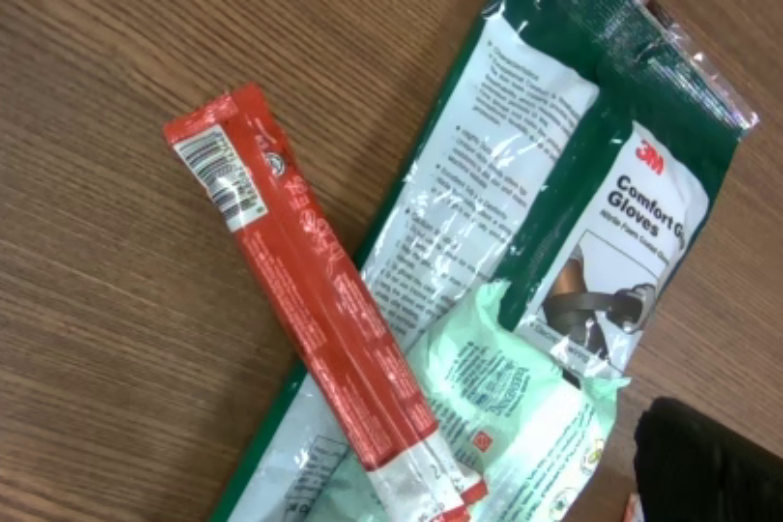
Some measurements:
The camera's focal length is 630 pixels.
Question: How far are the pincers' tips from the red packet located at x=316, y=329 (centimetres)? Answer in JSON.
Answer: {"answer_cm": 9.4}

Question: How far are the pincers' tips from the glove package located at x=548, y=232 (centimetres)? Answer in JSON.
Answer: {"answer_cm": 16.4}

